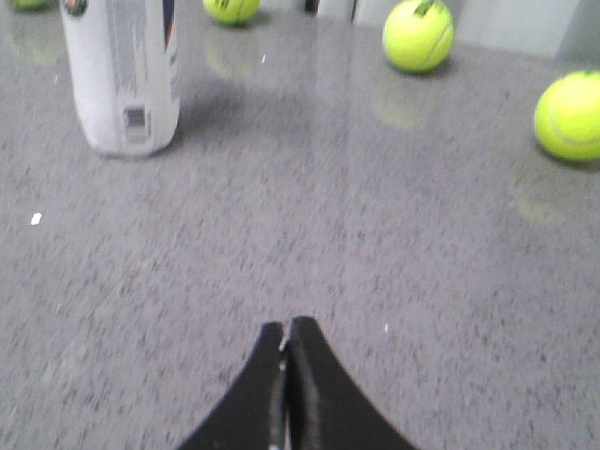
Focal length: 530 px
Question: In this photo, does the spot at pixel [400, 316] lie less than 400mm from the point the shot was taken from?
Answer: Yes

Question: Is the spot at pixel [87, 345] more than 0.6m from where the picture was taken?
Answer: No

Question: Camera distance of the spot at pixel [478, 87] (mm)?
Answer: 525mm

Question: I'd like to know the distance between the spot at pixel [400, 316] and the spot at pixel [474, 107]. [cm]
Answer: 27.0cm

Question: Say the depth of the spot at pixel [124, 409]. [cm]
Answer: 25.0cm

